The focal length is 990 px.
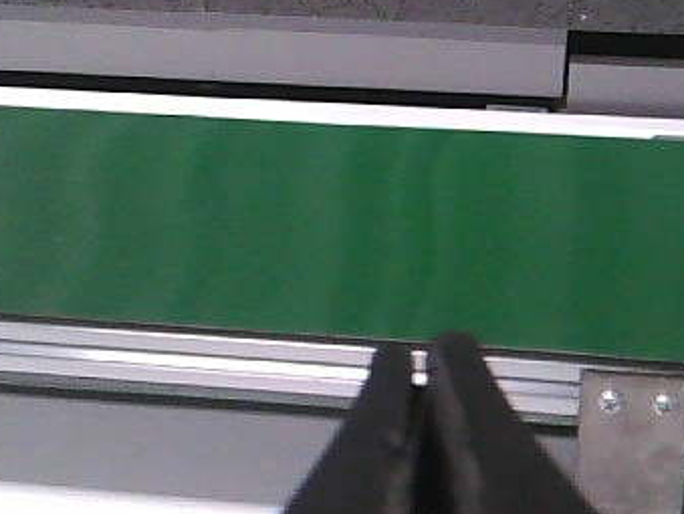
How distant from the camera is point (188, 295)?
1.105ft

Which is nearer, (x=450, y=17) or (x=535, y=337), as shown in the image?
(x=535, y=337)

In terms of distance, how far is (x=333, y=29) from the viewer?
24.06 inches

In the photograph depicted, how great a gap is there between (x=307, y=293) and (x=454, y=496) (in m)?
0.252

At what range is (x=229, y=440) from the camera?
383mm

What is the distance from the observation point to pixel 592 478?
31.9 cm

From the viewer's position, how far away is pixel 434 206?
1.240 ft

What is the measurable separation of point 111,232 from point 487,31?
30.8 centimetres

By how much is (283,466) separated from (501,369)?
102 millimetres

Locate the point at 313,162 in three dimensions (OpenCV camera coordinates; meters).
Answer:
(-0.012, -0.039, 0.412)

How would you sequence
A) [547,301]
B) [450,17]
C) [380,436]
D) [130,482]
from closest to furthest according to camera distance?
[380,436], [547,301], [130,482], [450,17]

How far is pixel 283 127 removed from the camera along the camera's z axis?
43.7cm

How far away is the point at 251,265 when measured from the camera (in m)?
0.350

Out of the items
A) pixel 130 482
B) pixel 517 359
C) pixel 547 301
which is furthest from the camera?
pixel 130 482

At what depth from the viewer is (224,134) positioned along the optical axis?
43.5 centimetres

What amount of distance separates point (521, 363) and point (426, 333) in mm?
31

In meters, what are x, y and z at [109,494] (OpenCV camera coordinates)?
(-0.079, 0.081, 0.363)

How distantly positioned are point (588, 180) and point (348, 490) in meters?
0.326

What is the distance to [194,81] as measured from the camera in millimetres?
648

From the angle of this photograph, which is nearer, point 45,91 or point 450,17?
point 450,17

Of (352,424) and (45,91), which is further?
(45,91)

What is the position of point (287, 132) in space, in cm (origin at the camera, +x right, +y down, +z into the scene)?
(-2.4, -5.5, 43.5)

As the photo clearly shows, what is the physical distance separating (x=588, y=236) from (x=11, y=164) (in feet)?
0.772
